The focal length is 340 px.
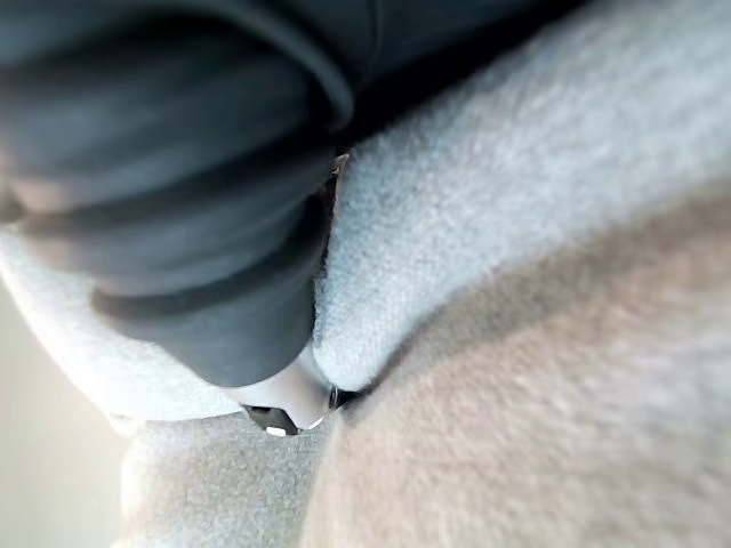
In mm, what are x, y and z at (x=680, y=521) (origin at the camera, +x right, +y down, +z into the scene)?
(32, 23, 34)

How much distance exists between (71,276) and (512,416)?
3.28 inches

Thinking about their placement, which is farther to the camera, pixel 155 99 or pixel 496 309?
pixel 496 309

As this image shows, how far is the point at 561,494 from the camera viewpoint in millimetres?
42

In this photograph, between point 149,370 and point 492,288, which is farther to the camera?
point 149,370

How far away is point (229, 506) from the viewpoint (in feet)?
0.305

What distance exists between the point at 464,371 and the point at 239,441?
3.01 inches

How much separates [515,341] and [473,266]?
1.4 cm

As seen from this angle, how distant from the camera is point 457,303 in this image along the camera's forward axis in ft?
0.199

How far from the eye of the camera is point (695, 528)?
35mm

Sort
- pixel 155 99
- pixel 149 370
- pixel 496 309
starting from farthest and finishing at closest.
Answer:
pixel 149 370
pixel 496 309
pixel 155 99

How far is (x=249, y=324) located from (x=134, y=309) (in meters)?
0.017

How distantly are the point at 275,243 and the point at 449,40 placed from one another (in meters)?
0.038

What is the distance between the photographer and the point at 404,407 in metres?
0.066

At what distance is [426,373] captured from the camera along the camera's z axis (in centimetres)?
6.3

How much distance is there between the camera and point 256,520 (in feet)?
0.298

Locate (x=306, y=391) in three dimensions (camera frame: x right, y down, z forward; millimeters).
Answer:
(-12, 24, 80)

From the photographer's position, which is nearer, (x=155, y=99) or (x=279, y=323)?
(x=155, y=99)

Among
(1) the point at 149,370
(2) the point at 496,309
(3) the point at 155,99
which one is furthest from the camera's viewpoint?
(1) the point at 149,370

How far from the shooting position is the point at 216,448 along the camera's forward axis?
0.336 ft

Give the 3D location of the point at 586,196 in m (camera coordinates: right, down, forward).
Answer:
(0.031, -0.012, 0.047)

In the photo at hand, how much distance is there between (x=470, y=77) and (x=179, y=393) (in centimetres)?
9.3

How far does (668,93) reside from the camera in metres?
0.037
